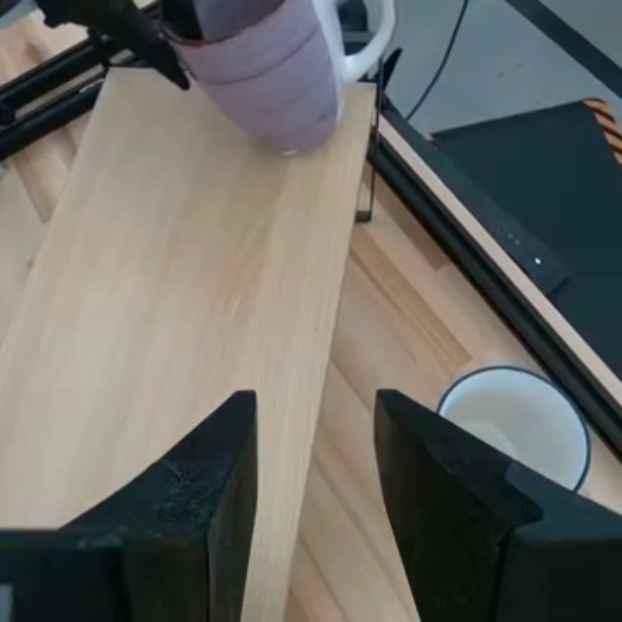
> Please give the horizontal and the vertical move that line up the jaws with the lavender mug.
Left: 0.009 metres / up: 0.073 metres
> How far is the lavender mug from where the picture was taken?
Around 0.286 metres
